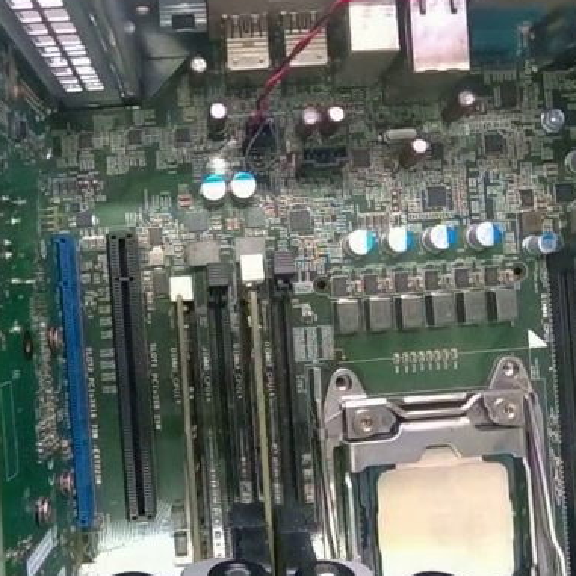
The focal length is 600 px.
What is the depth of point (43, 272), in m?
0.165
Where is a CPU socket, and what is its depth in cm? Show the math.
Location: (445, 504)
Edges: (322, 499), (549, 483)
Span in pixels = sqrt((549 - 322)^2 + (499 - 483)^2) = 228 px
Real span ≈ 7.4 cm
Distance from the camera = focal length * real span / span in pixels = 600 * 7.4 / 228 = 19.5 cm
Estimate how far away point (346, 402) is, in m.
0.193
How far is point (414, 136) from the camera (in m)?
0.195
